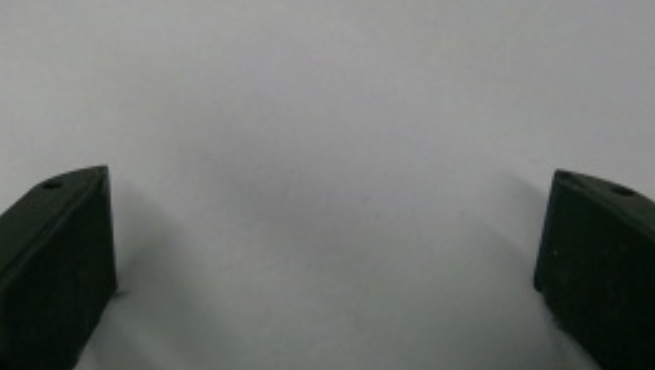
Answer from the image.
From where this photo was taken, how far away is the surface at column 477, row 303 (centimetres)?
10.4 centimetres.

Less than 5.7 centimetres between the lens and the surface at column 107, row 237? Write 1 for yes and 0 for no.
0

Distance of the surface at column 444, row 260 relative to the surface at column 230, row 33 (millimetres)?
70 millimetres.

